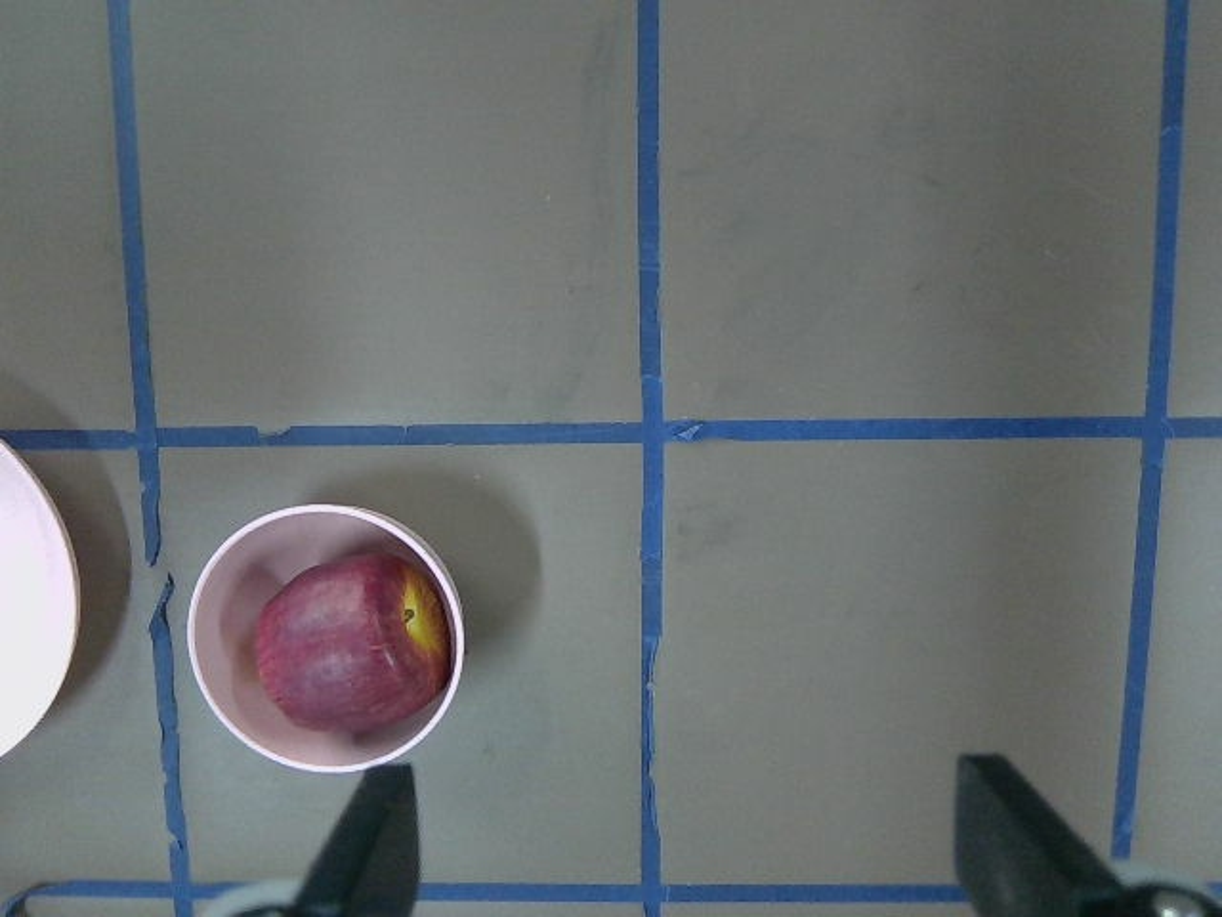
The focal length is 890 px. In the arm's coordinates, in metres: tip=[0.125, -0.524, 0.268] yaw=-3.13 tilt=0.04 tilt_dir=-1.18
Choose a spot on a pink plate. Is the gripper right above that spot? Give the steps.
Pink plate: at (41, 587)
Where the gripper would land: (653, 543)
Error right in the image ~ -0.298 m
Error up in the image ~ -0.016 m
Image right, in the arm's axes = (cos(yaw), sin(yaw)) = (cos(-3.13), sin(-3.13)) = (-1.000, -0.012)
Image up, in the arm's axes = (-sin(yaw), cos(yaw)) = (0.012, -1.000)
Move = error right * image right + error up * image up = -0.298 * (-1.000, -0.012) + (-0.016) * (0.012, -1.000) = (0.298, 0.020) m
New position = tip + move = (0.125, -0.524) + (0.298, 0.020) = (0.423, -0.504) m
Distance to move = sqrt(0.298**2 + 0.020**2) = 0.299 m
Lined up (within 0.02 m)? 0.299 >= 0.02, so no
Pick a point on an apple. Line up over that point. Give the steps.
Apple: at (354, 639)
Where the gripper would land: (653, 543)
Error right in the image ~ -0.124 m
Error up in the image ~ -0.026 m
Image right, in the arm's axes = (cos(yaw), sin(yaw)) = (cos(-3.13), sin(-3.13)) = (-1.000, -0.012)
Image up, in the arm's axes = (-sin(yaw), cos(yaw)) = (0.012, -1.000)
Move = error right * image right + error up * image up = -0.124 * (-1.000, -0.012) + (-0.026) * (0.012, -1.000) = (0.124, 0.027) m
New position = tip + move = (0.125, -0.524) + (0.124, 0.027) = (0.249, -0.497) m
Distance to move = sqrt(0.124**2 + 0.027**2) = 0.127 m
Lined up already (within 0.02 m)? 0.127 >= 0.02, so no
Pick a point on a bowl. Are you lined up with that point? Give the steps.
Bowl: at (294, 539)
Where the gripper would land: (653, 543)
Error right in the image ~ -0.167 m
Error up in the image ~ 0.008 m
Image right, in the arm's axes = (cos(yaw), sin(yaw)) = (cos(-3.13), sin(-3.13)) = (-1.000, -0.012)
Image up, in the arm's axes = (-sin(yaw), cos(yaw)) = (0.012, -1.000)
Move = error right * image right + error up * image up = -0.167 * (-1.000, -0.012) + 0.008 * (0.012, -1.000) = (0.167, -0.006) m
New position = tip + move = (0.125, -0.524) + (0.167, -0.006) = (0.292, -0.530) m
Distance to move = sqrt(0.167**2 + (-0.006)**2) = 0.167 m
Lined up (within 0.02 m)? 0.167 >= 0.02, so no
